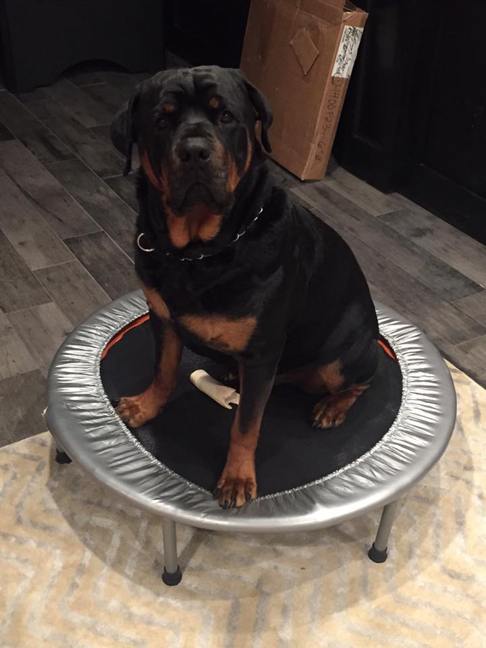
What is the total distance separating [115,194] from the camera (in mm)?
3080

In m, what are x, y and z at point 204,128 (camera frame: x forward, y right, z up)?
(1.22, -0.07, 0.34)

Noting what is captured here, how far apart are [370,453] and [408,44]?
6.22 feet

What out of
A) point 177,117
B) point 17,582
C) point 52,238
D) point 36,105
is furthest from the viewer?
point 36,105

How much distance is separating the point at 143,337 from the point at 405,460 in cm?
79

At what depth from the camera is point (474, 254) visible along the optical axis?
9.12 feet

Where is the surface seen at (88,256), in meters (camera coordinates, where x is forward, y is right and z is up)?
(2.67, -0.59, 0.26)

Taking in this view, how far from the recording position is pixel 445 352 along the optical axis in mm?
2262

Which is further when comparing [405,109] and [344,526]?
[405,109]

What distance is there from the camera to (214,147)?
3.95 feet

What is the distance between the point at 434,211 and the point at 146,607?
216 cm

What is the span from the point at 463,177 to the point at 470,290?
0.56 metres

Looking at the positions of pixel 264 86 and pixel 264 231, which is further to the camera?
pixel 264 86

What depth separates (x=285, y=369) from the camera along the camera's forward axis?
168cm

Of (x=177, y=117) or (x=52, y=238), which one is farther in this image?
(x=52, y=238)

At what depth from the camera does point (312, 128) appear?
3043mm

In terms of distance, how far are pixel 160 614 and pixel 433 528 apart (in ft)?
2.22

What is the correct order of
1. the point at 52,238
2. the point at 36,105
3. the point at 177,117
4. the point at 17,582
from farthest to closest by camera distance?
the point at 36,105, the point at 52,238, the point at 17,582, the point at 177,117

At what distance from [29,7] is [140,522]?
312cm

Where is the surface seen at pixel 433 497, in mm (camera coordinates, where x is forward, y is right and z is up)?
(1762, 478, -435)

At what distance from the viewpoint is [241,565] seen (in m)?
1.58

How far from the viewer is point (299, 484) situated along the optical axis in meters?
1.52

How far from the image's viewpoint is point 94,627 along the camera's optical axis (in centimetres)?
144
